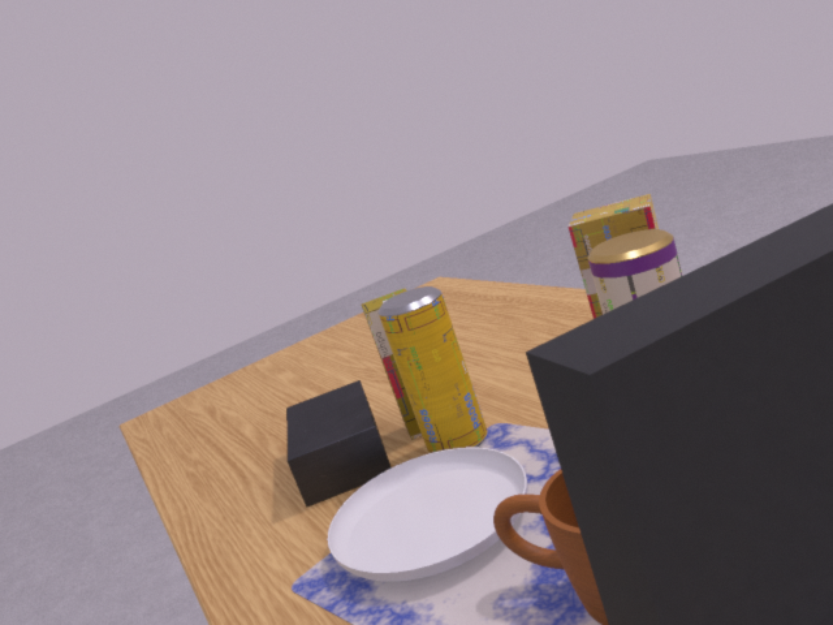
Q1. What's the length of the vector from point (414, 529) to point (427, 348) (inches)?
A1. 5.3

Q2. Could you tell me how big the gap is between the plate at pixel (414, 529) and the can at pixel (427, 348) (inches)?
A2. 0.5

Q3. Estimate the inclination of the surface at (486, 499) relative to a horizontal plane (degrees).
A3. 0

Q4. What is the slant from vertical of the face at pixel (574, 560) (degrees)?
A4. 4

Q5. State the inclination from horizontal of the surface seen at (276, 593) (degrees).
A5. 0

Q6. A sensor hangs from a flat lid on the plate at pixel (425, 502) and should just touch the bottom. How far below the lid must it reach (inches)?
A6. 0.5

